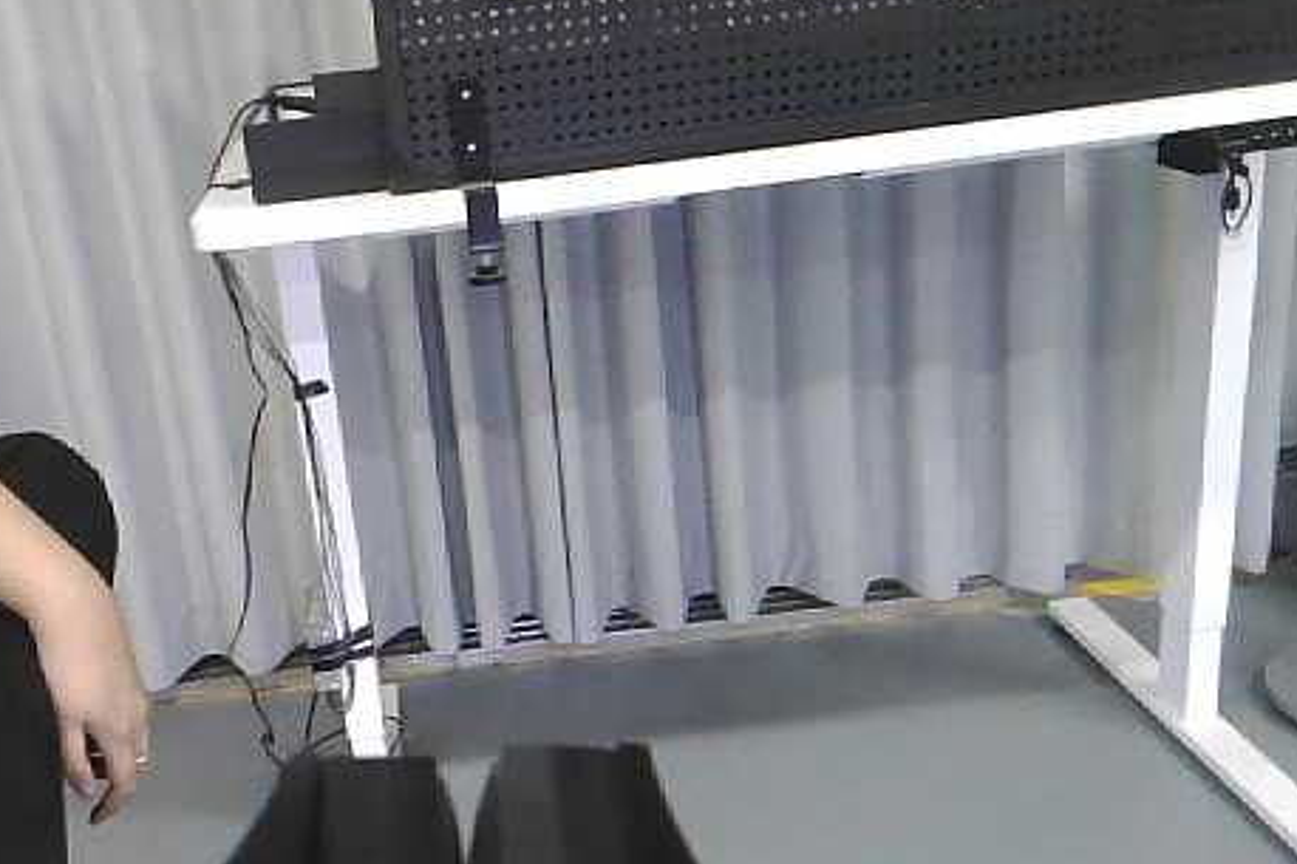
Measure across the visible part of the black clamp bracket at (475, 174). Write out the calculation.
Physical size ≈ 18.1 cm
Edge pixels: (462, 77), (491, 285)
Apparent size = √((491 - 462)² + (285 - 77)²) = 210 px
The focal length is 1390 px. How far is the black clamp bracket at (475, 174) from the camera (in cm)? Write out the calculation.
Distance from the camera = focal length × physical size / apparent size = 1390 × 18.1 / 210 = 119.8 cm
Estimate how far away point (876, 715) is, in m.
1.918
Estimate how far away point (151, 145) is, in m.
1.896
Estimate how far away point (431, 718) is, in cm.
203.8
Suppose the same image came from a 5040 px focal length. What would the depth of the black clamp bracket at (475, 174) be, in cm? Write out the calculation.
Distance from the camera = focal length × physical size / apparent size = 5040 × 18.1 / 210 = 434.4 cm
